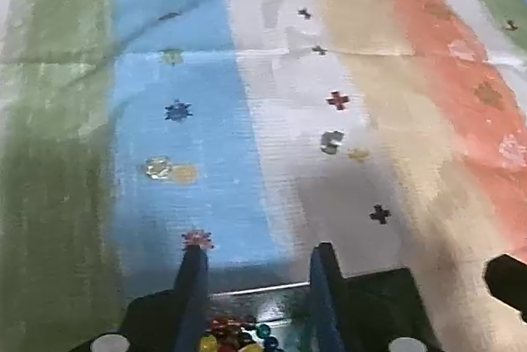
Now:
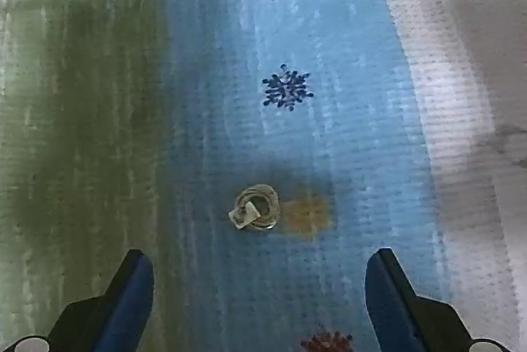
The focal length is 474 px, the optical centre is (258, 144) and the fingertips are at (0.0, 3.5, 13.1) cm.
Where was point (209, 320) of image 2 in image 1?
[129, 220]
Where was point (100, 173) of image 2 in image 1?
[71, 147]
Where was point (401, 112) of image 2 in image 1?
[241, 122]
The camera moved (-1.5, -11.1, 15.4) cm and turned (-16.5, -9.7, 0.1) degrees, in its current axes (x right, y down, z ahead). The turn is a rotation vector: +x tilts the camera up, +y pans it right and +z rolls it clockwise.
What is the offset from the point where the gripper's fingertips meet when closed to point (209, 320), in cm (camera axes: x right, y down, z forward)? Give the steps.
Same point in image 1: (129, 220)
Lens distortion: small
Without the rotation = (129, 220) rotated by (16.5, 9.7, -0.1) degrees = (213, 82)
Parallax in y = 82 - 320 = -238 px
Pixels from centre = 82 - 144 = -62 px
Depth = (focal length * move down - pixels from centre * move ahead) / parallax = (474 * (-11.1) - (-62) * 15.4) / (-238) = (-5261.4 - (-954.8)) / (-238) = -4306.6 / (-238) = 18.1 cm
Right of the camera ≈ -2.0 cm
Down from the camera ≈ 7.0 cm
Offset = (right, down, depth) - fingertips = (-2.0, 7.0, 18.1) - (0.0, 3.5, 13.1) = (-2.0, 3.5, 5.0) cm
Between the fingers? no
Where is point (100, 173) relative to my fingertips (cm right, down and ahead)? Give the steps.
Same point in image 1: (71, 147)
Lens distortion: small
Without the rotation = (71, 147) rotated by (16.5, 9.7, -0.1) degrees = (154, 10)
Parallax in y = 10 - 173 = -163 px
Pixels from centre = 10 - 144 = -134 px
Depth = (focal length * move down - pixels from centre * move ahead) / parallax = (474 * (-11.1) - (-134) * 15.4) / (-163) = (-5261.4 - (-2063.6)) / (-163) = -3197.8 / (-163) = 19.6 cm
Right of the camera ≈ -6.8 cm
Down from the camera ≈ 1.2 cm
Offset = (right, down, depth) - fingertips = (-6.8, 1.2, 19.6) - (0.0, 3.5, 13.1) = (-6.8, -2.3, 6.5) cm
Between the fingers? no
